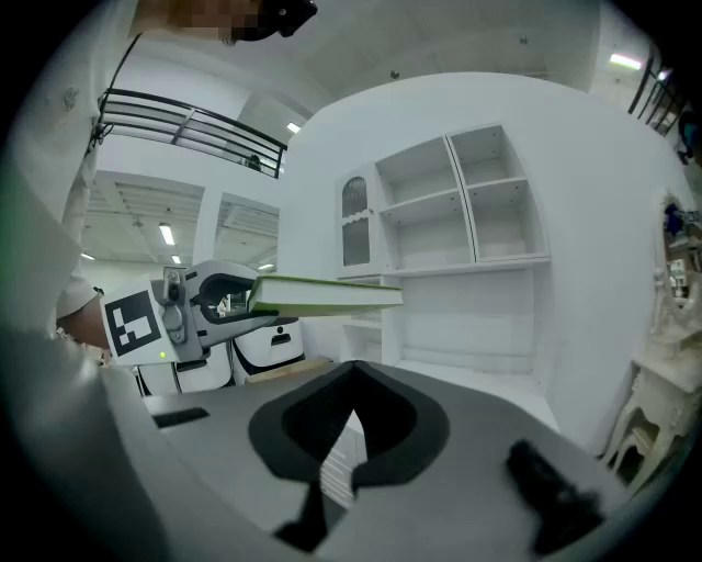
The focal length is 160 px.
| the spot at (403, 195) camera depth | 38.0 in |
| point-to-point distance the spot at (389, 227)–the spot at (445, 364) | 32.0 in |
| depth order the spot at (274, 146) vs the spot at (389, 227) - farther | the spot at (274, 146) |
| the spot at (487, 281) camera range | 27.0 in |
